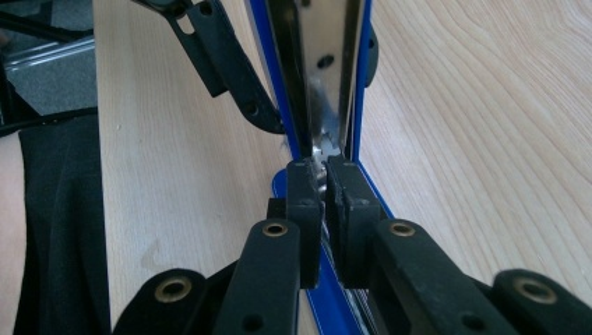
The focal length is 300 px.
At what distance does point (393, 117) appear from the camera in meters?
0.180

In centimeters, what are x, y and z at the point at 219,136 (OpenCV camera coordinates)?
(-4.6, -1.9, 18.6)

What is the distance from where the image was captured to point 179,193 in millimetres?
174

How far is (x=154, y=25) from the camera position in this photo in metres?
0.226

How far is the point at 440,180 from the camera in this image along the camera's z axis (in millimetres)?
163

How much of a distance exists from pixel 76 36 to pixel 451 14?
1381mm

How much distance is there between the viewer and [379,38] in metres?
0.203

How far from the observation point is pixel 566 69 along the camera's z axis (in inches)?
7.16

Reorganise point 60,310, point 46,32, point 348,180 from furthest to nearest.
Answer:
point 46,32, point 60,310, point 348,180

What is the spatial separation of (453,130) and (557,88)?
2.72 inches

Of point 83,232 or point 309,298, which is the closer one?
point 309,298

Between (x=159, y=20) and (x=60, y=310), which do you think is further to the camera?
(x=159, y=20)

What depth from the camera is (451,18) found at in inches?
8.02

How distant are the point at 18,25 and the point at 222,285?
1.470 meters

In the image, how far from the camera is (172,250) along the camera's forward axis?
162 mm

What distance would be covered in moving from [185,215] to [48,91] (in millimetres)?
1231

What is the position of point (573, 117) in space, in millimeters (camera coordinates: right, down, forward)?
(156, -28, 170)
